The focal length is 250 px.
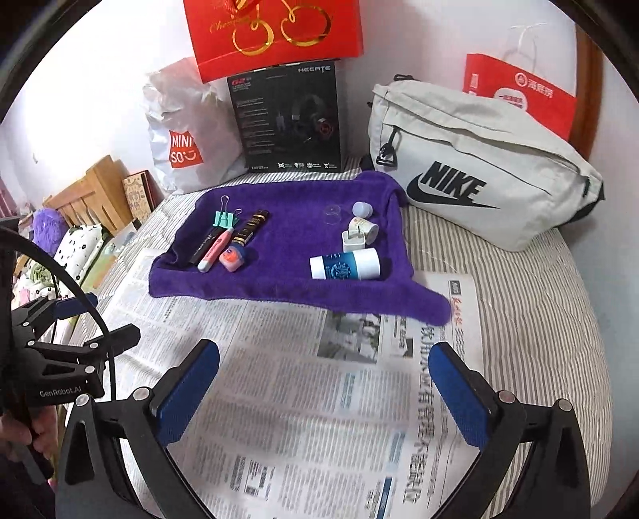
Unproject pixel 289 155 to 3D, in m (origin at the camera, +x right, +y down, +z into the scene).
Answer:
(-0.072, -0.237, 0.457)

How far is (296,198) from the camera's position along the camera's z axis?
15.53 inches

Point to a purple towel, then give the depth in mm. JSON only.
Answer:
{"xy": [287, 239], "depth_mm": 345}

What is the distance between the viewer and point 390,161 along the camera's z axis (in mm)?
339

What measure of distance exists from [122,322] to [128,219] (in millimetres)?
728

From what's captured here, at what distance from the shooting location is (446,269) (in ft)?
0.956

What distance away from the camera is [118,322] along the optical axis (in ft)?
0.895

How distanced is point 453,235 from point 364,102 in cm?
31.7

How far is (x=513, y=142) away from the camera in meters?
0.214

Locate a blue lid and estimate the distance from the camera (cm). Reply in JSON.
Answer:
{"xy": [239, 247], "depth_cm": 31.8}

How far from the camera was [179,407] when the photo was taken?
67mm

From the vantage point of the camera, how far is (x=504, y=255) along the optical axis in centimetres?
30.0

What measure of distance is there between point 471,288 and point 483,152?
18.6cm

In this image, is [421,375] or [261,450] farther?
[421,375]

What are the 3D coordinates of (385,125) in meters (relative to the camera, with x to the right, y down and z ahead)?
(0.094, -0.225, 0.322)

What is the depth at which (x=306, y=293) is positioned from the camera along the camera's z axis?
26.1cm

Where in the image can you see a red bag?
[275,31]

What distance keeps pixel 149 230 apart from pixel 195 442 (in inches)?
17.07

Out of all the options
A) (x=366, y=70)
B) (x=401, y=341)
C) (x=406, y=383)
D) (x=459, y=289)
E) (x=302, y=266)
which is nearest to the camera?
(x=406, y=383)

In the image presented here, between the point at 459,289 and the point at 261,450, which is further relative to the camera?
the point at 459,289

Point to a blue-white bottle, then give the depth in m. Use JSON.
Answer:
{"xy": [345, 264], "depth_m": 0.261}
